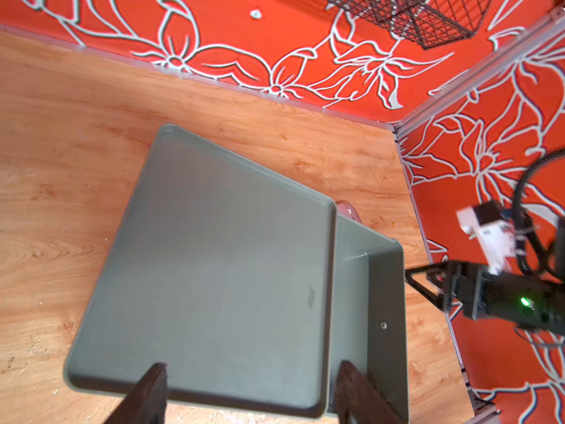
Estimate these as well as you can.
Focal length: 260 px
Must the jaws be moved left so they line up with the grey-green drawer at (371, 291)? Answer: nope
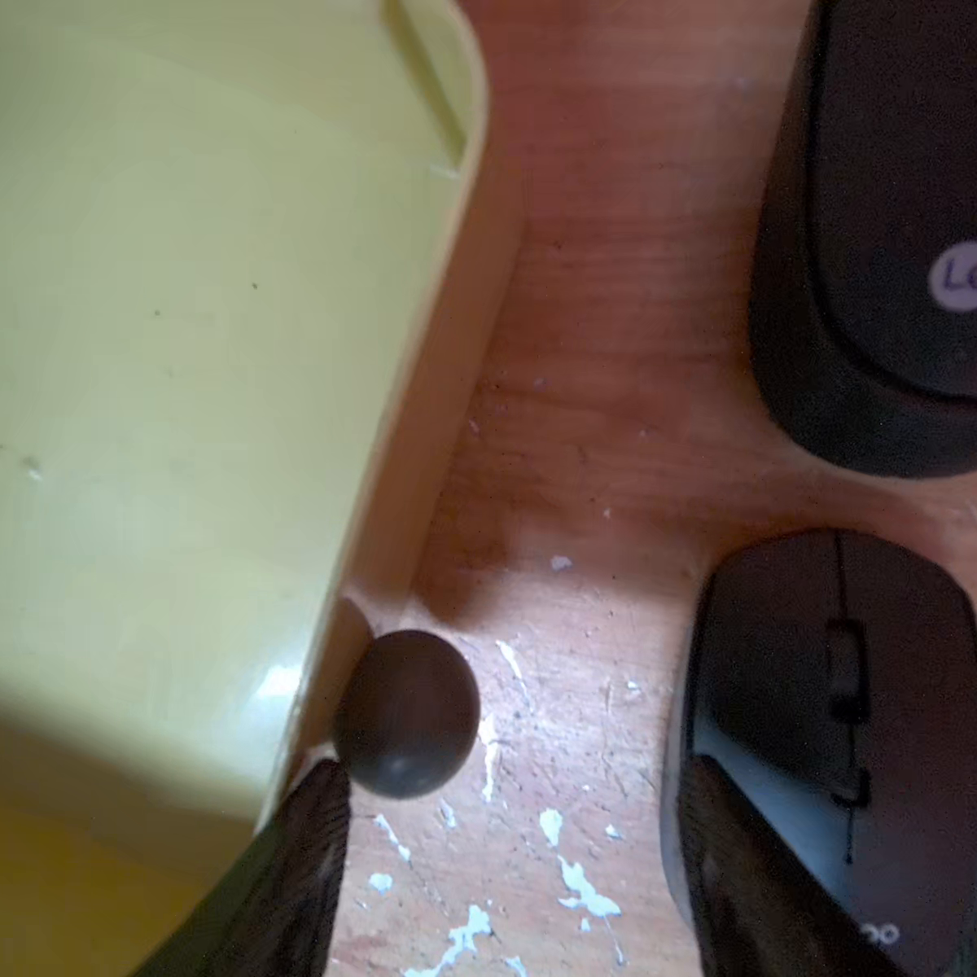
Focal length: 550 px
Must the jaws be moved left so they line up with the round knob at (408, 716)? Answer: yep
